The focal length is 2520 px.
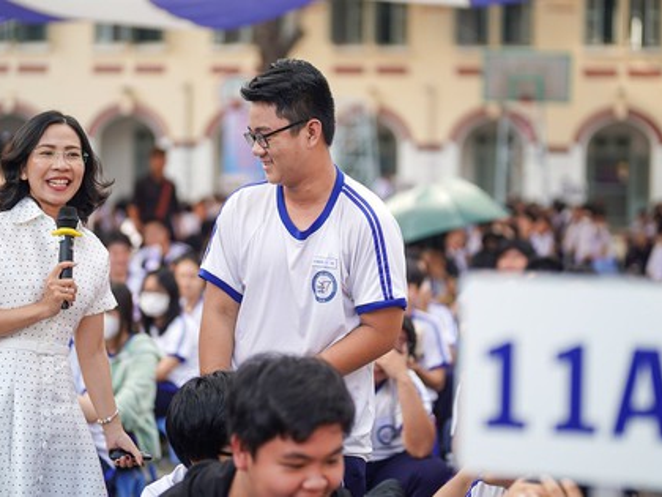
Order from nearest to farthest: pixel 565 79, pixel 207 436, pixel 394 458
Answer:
pixel 207 436 < pixel 394 458 < pixel 565 79

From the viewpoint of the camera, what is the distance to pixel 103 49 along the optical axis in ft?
190

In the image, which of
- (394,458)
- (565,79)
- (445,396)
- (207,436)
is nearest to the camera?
(207,436)

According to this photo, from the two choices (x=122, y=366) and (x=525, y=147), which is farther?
(x=525, y=147)

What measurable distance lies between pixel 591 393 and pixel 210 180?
52918mm

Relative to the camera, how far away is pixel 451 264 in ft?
74.2

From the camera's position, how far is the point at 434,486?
11.1m

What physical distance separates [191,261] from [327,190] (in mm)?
8872

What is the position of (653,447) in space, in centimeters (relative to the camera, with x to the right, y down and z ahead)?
(59, 36, 461)

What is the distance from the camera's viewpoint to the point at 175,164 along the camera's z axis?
189ft

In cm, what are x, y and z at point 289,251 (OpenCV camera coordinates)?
(-12, 1, 749)

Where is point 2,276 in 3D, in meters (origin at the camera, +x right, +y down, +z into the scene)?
(-1.00, 0.09, 7.68)

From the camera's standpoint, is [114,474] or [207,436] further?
[114,474]

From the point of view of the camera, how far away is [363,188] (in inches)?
305

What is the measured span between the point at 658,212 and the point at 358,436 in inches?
1398

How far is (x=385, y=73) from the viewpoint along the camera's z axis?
57172 millimetres

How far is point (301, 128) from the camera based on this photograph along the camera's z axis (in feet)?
24.4

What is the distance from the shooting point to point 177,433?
7025mm

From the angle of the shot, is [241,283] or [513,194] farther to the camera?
[513,194]

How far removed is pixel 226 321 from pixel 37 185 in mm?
728

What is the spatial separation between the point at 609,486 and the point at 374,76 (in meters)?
52.7

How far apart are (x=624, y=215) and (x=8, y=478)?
53021mm

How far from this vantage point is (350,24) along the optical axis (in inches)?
2274
